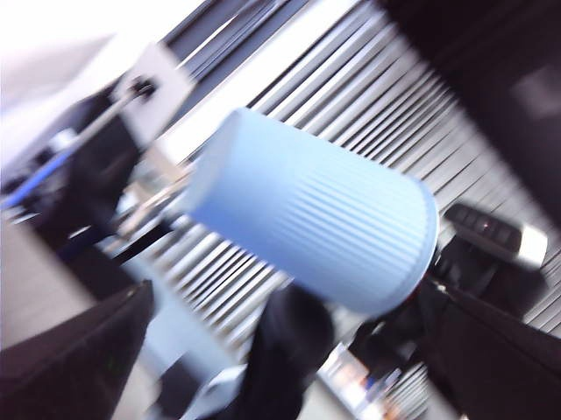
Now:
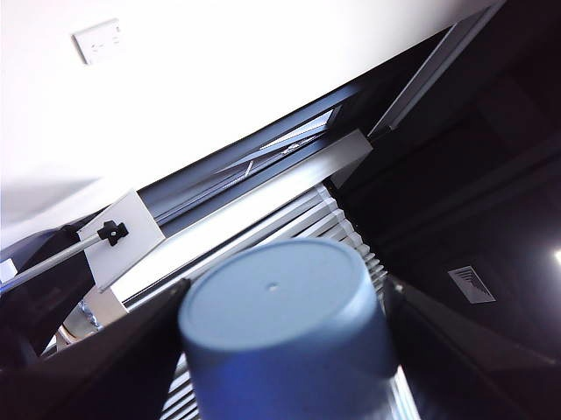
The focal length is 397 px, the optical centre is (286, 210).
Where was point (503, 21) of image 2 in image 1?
out of view
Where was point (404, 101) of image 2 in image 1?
out of view
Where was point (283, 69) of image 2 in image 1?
out of view
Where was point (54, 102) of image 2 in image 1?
out of view
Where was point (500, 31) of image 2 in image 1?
out of view
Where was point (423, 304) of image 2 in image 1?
on the gripper
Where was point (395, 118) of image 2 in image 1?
out of view
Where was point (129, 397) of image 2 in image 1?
on the gripper
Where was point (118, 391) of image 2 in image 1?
on the gripper
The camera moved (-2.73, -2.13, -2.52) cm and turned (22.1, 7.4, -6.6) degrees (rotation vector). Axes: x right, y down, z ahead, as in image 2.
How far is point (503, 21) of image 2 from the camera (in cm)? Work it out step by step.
Same point in image 1: out of view, so can't triangulate
Estimated depth ≈ 206.2 cm
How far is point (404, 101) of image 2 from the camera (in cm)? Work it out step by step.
Same point in image 1: out of view, so can't triangulate
Estimated depth ≈ 256.7 cm
